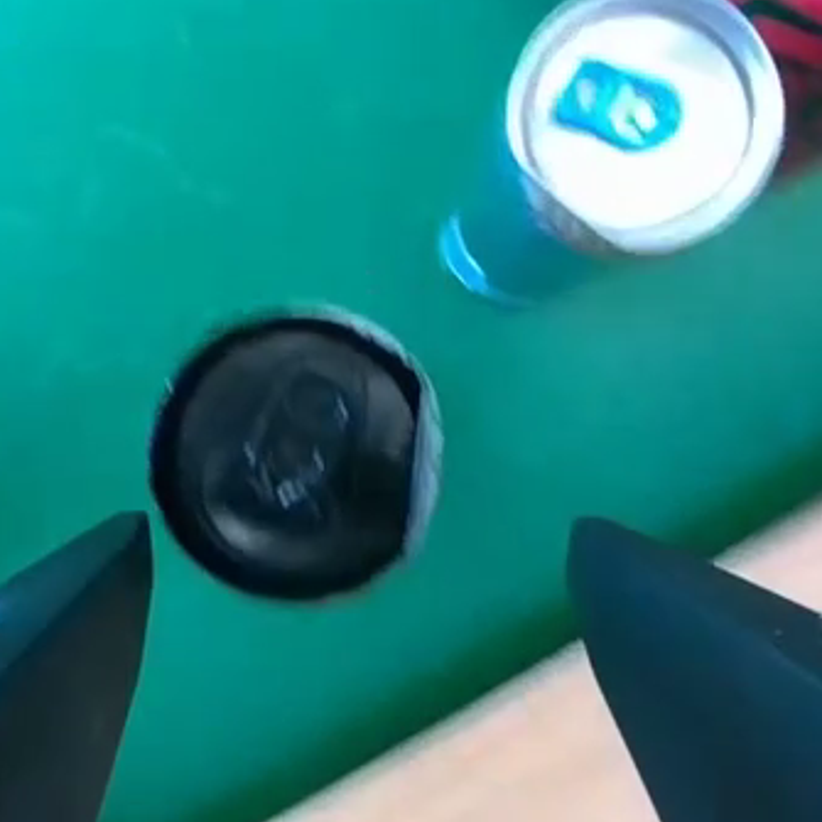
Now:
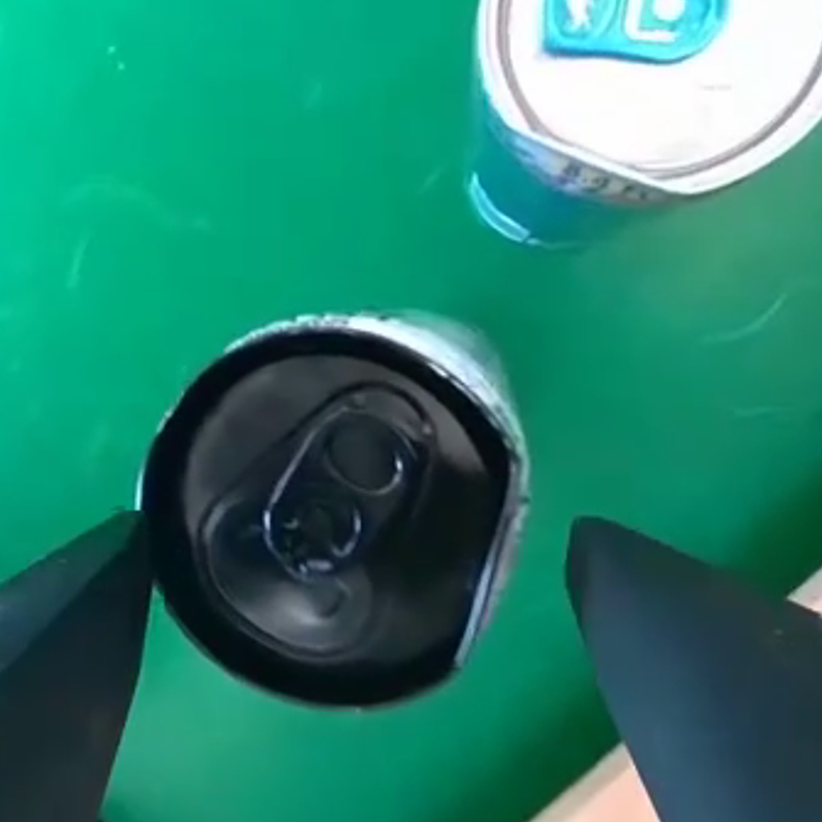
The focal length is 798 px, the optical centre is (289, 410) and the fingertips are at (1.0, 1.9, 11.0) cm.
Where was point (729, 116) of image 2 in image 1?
[663, 199]
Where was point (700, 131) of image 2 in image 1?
[642, 204]
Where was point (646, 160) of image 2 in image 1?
[601, 218]
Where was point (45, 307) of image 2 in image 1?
[54, 223]
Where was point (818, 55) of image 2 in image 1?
[731, 171]
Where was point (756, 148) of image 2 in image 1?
[677, 224]
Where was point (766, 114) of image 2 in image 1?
[689, 203]
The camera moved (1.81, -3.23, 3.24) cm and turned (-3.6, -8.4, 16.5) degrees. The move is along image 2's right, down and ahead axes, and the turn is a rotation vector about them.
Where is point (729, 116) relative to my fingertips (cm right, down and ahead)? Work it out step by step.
Same point in image 1: (663, 199)
Lens distortion: small
Corrected for the turn = (663, 199) rotated by (3.6, 8.4, -16.5) degrees = (733, -1)
Parallax in y = -1 - 116 = -117 px
Pixels from centre = -1 - 410 = -411 px
Depth = (focal length * move down - pixels from centre * move ahead) / parallax = (798 * (-3.23) - (-411) * 3.24) / (-117) = (-2577.54 - (-1331.64)) / (-117) = -1245.9 / (-117) = 10.6 cm
Right of the camera = (x - centre x) * depth / focal length = (729 - 289) * 10.6 / 798 = 5.8 cm
Down from the camera = (y - centre y) * depth / focal length = (116 - 410) * 10.6 / 798 = -3.9 cm
Offset = (right, down, depth) - fingertips = (5.8, -3.9, 10.6) - (1.0, 1.9, 11.0) = (4.8, -5.8, -0.4) cm
Is that point where the fingertips would close? no
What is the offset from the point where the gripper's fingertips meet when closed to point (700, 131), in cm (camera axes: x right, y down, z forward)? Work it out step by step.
Same point in image 1: (642, 204)
Lens distortion: small
Corrected for the turn = (642, 204) rotated by (3.6, 8.4, -16.5) degrees = (711, 13)
Parallax in y = 13 - 131 = -118 px
Pixels from centre = 13 - 410 = -397 px
Depth = (focal length * move down - pixels from centre * move ahead) / parallax = (798 * (-3.23) - (-397) * 3.24) / (-118) = (-2577.54 - (-1286.28)) / (-118) = -1291.26 / (-118) = 10.9 cm
Right of the camera = (x - centre x) * depth / focal length = (700 - 289) * 10.9 / 798 = 5.6 cm
Down from the camera = (y - centre y) * depth / focal length = (131 - 410) * 10.9 / 798 = -3.8 cm
Offset = (right, down, depth) - fingertips = (5.6, -3.8, 10.9) - (1.0, 1.9, 11.0) = (4.6, -5.7, -0.1) cm
Is that point where the fingertips would close? no
